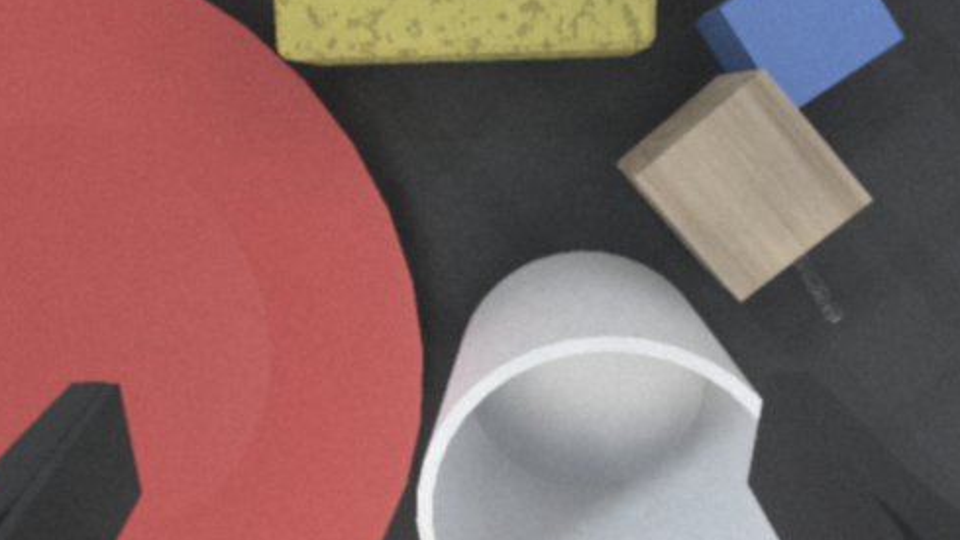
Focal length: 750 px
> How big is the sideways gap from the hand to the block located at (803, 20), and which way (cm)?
right: 9.0 cm
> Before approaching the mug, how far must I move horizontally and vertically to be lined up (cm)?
right: 4.9 cm, down: 9.1 cm
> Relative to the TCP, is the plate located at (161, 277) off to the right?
nope
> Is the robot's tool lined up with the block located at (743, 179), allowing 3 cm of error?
nope
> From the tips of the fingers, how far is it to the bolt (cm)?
15.1 cm
